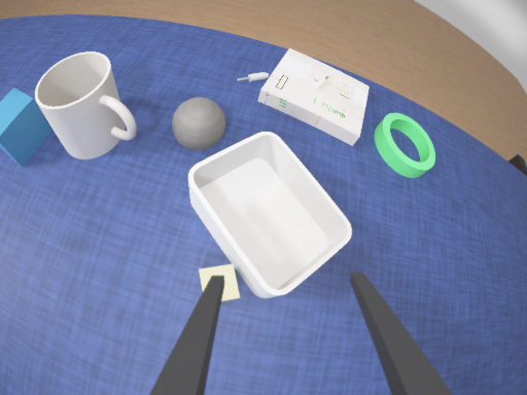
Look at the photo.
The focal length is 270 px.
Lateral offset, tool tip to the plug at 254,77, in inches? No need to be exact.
left 1 in

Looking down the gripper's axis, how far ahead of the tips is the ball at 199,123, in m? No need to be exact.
0.15 m

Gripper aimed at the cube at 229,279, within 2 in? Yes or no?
no

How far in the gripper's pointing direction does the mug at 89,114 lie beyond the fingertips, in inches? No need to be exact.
5 in

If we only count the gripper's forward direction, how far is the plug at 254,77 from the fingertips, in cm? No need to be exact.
28 cm

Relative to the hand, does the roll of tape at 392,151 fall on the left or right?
right

